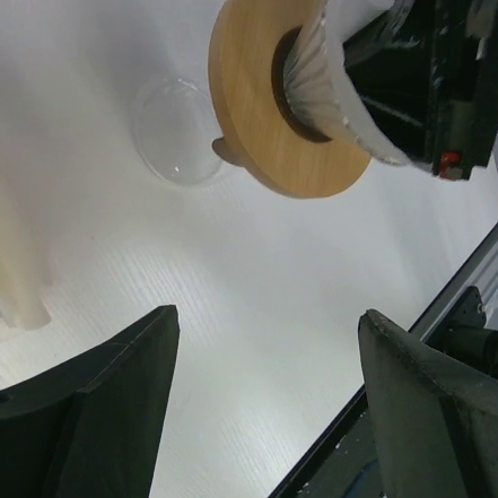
Tell me the along-axis distance from the gripper's tips to the filter at column 331, row 83. Reply in plain English.
Answer: Along the tool axis, the filter at column 331, row 83 sits beyond the tool tip by 0.090 m.
how far left or right do the fingers have to go to be in line with the filter at column 331, row 83
Reply in plain English.
Answer: The left/right gap between the gripper fingers and the filter at column 331, row 83 measures 0.026 m to the right.
